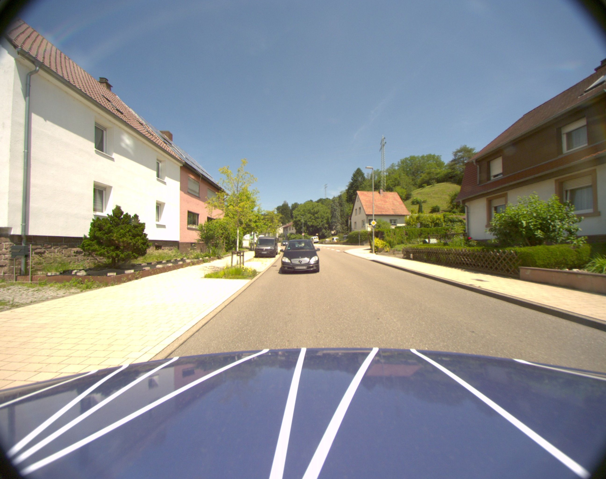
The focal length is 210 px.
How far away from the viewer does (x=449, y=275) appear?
8.31 meters

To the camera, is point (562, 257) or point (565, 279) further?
point (562, 257)

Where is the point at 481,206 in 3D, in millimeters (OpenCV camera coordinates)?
(11197, -2233, 13420)

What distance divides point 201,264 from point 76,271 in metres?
5.42

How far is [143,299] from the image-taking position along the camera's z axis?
5778 mm

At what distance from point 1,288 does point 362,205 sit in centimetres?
4218

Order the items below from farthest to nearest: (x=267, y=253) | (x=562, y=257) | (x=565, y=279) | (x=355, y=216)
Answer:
(x=355, y=216), (x=267, y=253), (x=562, y=257), (x=565, y=279)

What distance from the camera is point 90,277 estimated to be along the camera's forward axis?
7.31 meters

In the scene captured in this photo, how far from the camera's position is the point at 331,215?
6842 cm

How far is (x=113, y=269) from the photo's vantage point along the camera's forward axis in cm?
833

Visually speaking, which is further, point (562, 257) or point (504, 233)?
point (504, 233)

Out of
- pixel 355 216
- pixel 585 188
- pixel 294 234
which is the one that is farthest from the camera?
pixel 294 234

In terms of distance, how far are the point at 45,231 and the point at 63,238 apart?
22.2 inches

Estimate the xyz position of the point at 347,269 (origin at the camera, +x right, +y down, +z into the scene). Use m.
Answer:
(2.36, 1.49, 11.61)

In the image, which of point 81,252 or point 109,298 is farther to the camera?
point 81,252

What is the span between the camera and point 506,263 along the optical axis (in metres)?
7.07

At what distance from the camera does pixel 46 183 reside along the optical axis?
7.31 meters

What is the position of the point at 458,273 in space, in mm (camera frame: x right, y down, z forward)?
(6277, 1298, 8646)

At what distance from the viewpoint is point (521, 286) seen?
20.7ft

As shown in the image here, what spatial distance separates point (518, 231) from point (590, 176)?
450 cm

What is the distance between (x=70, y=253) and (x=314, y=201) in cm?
7060

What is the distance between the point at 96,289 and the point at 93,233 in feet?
8.55

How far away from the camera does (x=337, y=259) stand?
676 inches
